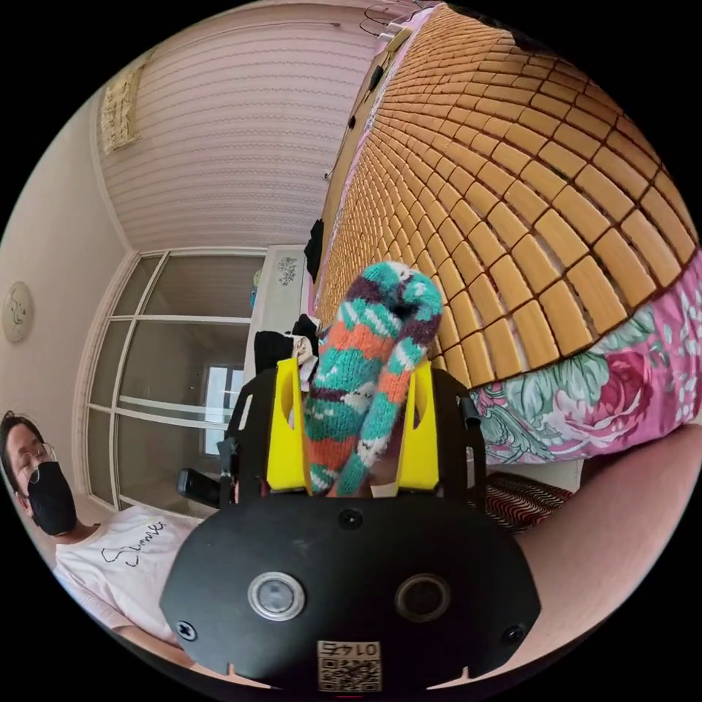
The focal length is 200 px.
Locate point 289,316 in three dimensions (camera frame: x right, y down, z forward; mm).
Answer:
(-518, -333, 1593)

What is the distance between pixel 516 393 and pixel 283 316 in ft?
5.47

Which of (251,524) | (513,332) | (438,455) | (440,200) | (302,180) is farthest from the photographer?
(302,180)

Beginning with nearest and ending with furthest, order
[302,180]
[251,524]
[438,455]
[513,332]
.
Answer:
[251,524] → [438,455] → [513,332] → [302,180]

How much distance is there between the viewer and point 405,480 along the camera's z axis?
0.194 feet

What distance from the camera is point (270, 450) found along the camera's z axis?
0.07 m

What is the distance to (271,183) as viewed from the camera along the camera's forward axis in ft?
4.18

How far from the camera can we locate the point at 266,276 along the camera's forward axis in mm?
1683

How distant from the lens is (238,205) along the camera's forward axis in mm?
1368

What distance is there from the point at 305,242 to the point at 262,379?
7.054 ft

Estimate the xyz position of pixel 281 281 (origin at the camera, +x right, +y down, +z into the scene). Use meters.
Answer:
(-0.640, -0.685, 1.683)

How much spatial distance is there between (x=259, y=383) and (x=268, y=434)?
3.0cm

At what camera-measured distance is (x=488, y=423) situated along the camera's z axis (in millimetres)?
132

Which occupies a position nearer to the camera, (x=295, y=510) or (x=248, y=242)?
(x=295, y=510)

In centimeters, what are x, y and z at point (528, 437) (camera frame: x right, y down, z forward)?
(11.7, 5.3, 10.0)

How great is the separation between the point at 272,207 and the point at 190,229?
90.9 centimetres

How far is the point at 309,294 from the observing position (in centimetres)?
166.2

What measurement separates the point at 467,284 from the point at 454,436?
0.13 meters

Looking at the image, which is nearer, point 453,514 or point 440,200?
point 453,514

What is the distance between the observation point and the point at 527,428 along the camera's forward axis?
3.95 inches

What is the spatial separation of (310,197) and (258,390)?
2.00 meters

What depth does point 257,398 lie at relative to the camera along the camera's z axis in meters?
0.09

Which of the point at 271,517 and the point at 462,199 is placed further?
the point at 462,199
